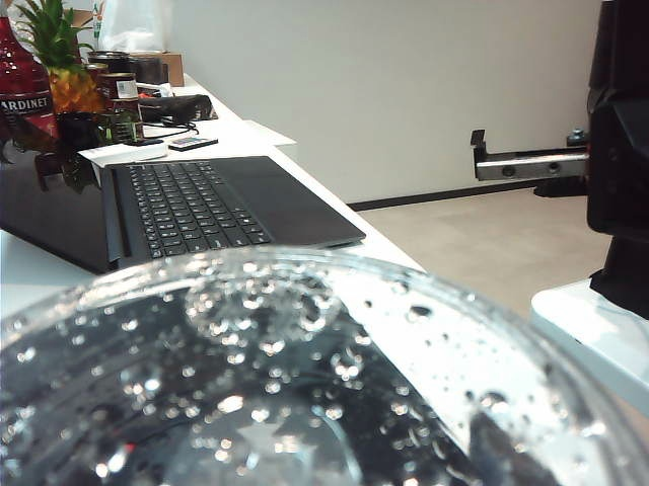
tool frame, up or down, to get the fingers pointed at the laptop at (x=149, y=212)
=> Down.
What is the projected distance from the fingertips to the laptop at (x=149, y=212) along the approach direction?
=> Around 35.7cm.
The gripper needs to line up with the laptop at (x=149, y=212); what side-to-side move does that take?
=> Left by 18.0cm.
